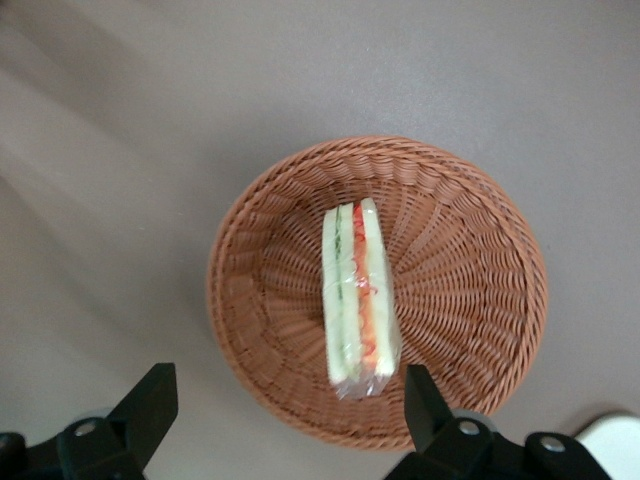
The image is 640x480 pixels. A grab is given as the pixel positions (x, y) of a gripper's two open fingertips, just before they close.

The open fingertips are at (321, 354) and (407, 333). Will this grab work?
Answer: Yes

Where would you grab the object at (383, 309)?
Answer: [[311, 340], [411, 327]]

